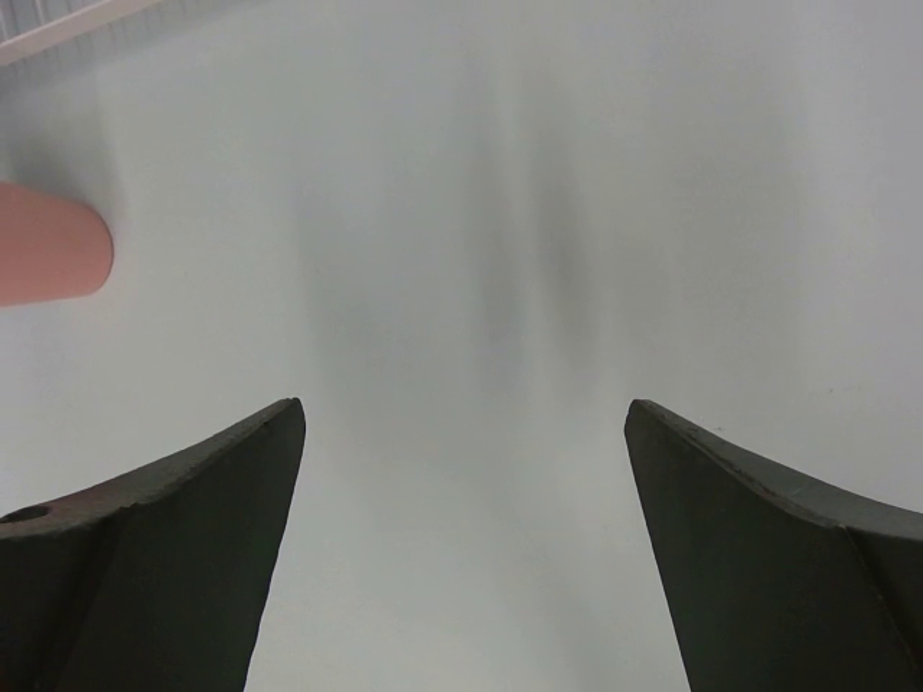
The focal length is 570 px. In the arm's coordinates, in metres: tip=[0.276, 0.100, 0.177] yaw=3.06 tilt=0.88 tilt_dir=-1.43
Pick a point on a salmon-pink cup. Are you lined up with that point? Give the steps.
Salmon-pink cup: pixel (55, 241)
Spot straight below the gripper: (544, 368)
Error right in the picture ≈ -0.267 m
Error up in the picture ≈ 0.073 m
Picture right, in the arm's axes = (cos(yaw), sin(yaw)) = (cos(3.06), sin(3.06)) = (-0.997, 0.082)
Picture up, in the arm's axes = (-sin(yaw), cos(yaw)) = (-0.082, -0.997)
Move = error right * picture right + error up * picture up = -0.267 * (-0.997, 0.082) + 0.073 * (-0.082, -0.997) = (0.260, -0.095) m
Goal = tip + move = (0.276, 0.100) + (0.260, -0.095) = (0.536, 0.005) m
Length of the move = sqrt(0.260^2 + (-0.095)^2) = 0.277 m
Lined up (within 0.02 m)? 0.277 >= 0.02, so no
